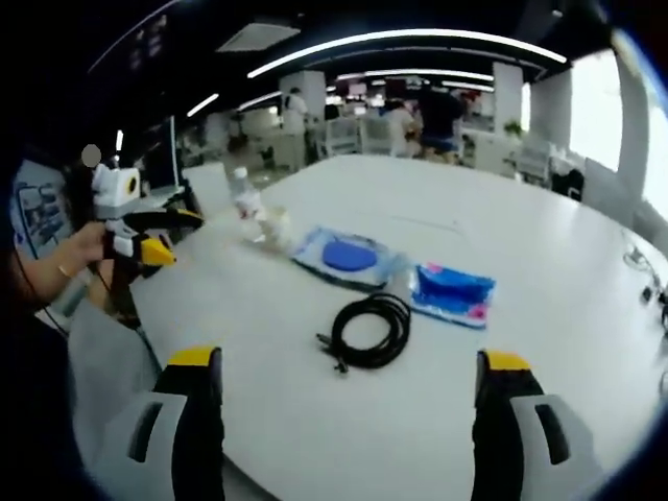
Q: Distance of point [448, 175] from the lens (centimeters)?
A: Approximately 77.1cm.
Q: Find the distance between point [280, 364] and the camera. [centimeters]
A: Approximately 25.6cm.
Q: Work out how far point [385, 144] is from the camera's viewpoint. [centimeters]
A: Approximately 236.9cm.
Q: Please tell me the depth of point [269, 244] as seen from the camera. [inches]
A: Approximately 17.9in.
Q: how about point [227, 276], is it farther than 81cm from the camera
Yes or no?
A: No.
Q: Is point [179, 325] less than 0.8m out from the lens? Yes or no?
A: Yes.
